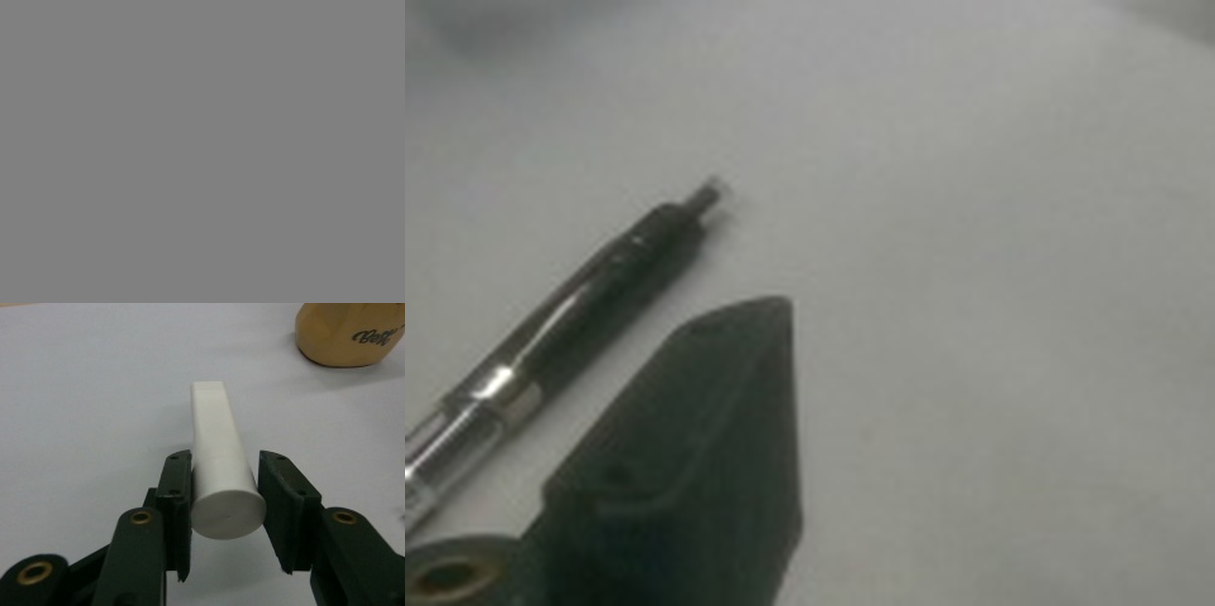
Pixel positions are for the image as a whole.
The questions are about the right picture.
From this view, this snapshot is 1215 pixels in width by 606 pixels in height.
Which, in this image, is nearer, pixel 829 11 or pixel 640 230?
pixel 640 230

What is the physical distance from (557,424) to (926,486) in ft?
0.21

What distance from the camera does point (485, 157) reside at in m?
0.24

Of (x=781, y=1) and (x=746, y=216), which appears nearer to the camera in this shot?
(x=746, y=216)

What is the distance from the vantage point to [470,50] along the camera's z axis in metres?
0.27

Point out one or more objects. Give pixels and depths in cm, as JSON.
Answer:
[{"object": "pen", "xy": [499, 424], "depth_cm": 18.1}]

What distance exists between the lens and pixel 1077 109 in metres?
0.22

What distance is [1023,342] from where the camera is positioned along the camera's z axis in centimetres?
17.9

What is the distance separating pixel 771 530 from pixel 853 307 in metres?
0.10

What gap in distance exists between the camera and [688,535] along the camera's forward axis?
0.07 meters

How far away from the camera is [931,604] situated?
0.15 metres

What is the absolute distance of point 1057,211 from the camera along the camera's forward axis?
20.0cm

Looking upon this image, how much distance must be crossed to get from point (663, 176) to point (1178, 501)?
0.13 m

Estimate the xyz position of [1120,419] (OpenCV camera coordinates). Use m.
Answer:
(0.050, 0.019, 0.164)

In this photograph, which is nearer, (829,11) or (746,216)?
(746,216)

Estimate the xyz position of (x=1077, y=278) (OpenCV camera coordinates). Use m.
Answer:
(0.048, -0.004, 0.187)

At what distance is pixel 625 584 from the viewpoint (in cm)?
7.1

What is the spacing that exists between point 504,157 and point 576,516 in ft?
0.60
